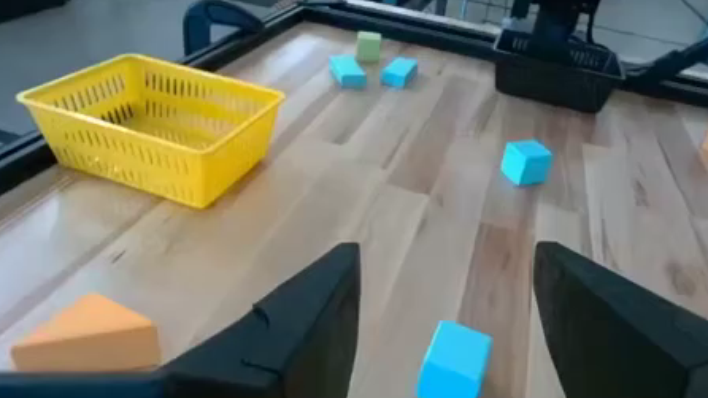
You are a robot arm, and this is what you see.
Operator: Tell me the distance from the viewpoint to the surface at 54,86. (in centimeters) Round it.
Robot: 40 cm.
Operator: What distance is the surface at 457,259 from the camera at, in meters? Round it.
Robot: 0.36 m.
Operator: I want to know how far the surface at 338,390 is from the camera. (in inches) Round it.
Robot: 3 in.
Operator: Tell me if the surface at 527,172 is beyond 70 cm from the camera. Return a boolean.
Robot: False
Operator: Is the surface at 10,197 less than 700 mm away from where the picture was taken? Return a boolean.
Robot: True
